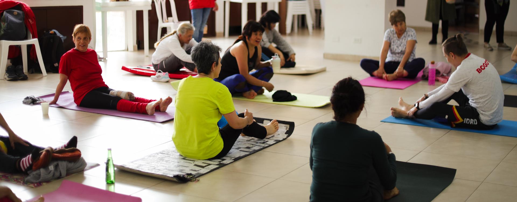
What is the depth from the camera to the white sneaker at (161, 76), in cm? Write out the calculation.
Edges: (150, 76), (170, 78)
Actual size across the view ≈ 23.9 cm
Size in pixels = √((170 − 150)² + (78 − 76)²) = 20 px
Focal length ≈ 510 px
Distance = focal length × actual size ÷ size in pixels = 510 × 23.9 ÷ 20 = 609.5 cm
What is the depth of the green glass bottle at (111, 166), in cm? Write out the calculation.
Edges: (110, 148), (110, 184)
Actual size across the view ≈ 19.6 cm
Size in pixels = 184 − 148 = 36 px
Distance = focal length × actual size ÷ size in pixels = 510 × 19.6 ÷ 36 = 277.7 cm
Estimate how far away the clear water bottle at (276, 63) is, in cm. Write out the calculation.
Edges: (275, 54), (278, 71)
Actual size across the view ≈ 23.1 cm
Size in pixels = √((278 − 275)² + (71 − 54)²) = 17 px
Distance = focal length × actual size ÷ size in pixels = 510 × 23.1 ÷ 17 = 693.0 cm
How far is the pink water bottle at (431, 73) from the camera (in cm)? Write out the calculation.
Edges: (432, 61), (431, 85)
Actual size across the view ≈ 28.5 cm
Size in pixels = √((432 − 431)² + (85 − 61)²) = 24 px
Distance = focal length × actual size ÷ size in pixels = 510 × 28.5 ÷ 24 = 605.6 cm
